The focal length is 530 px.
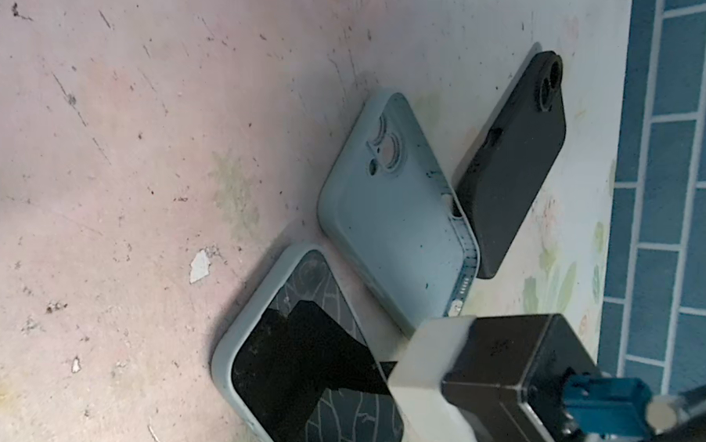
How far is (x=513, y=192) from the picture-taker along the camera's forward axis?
1.346ft

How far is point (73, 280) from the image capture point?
0.151 metres

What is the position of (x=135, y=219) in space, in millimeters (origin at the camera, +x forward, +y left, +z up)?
(170, 74, 1)

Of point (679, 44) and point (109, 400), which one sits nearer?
point (109, 400)

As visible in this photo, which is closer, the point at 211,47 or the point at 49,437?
the point at 49,437

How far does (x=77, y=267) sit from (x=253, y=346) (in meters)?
0.085

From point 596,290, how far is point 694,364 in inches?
6.05

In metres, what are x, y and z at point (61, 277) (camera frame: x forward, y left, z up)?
(0.147, 0.090, -0.016)

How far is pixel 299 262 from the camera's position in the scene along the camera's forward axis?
9.34 inches

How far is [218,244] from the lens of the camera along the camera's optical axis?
0.203 meters

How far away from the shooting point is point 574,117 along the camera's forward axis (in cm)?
53.1

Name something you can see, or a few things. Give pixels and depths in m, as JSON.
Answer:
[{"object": "cased phone", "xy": [312, 371], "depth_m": 0.246}, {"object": "black case", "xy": [516, 168], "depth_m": 0.412}]

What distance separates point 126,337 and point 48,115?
2.89 inches

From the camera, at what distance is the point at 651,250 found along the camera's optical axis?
71.7 cm

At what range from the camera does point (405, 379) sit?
0.170m

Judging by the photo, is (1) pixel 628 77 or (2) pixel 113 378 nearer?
(2) pixel 113 378

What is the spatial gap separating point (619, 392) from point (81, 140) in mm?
165

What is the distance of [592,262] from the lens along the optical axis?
0.629m
